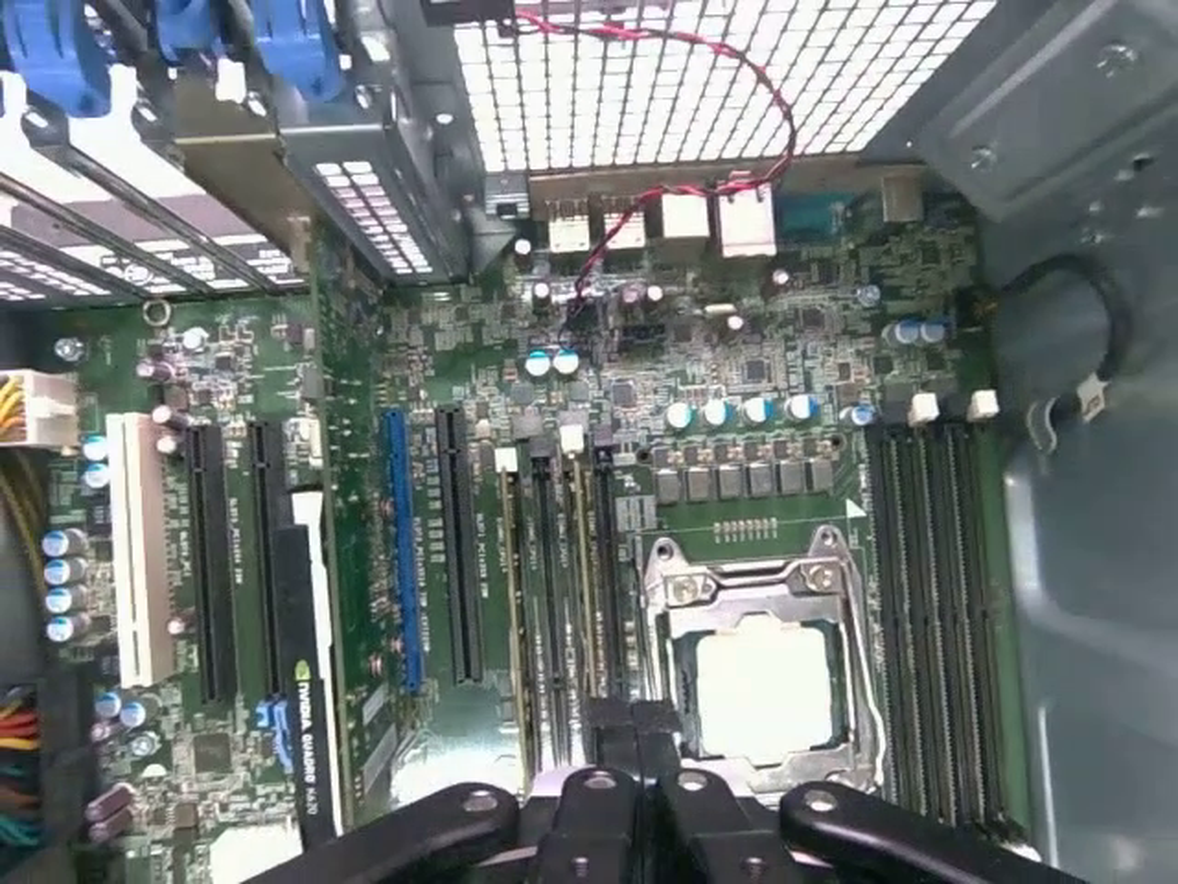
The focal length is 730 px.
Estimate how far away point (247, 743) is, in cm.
23.8
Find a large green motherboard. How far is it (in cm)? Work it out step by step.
Pixel: (549, 479)
Opposite edges: (167, 568), (998, 504)
Span in pixels = √((998 − 167)² + (568 − 504)²) = 833 px
Real span ≈ 28.1 cm
Depth = focal length × real span / span in pixels = 730 × 28.1 / 833 = 24.6 cm
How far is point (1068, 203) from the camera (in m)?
0.191
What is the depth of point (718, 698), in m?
0.237
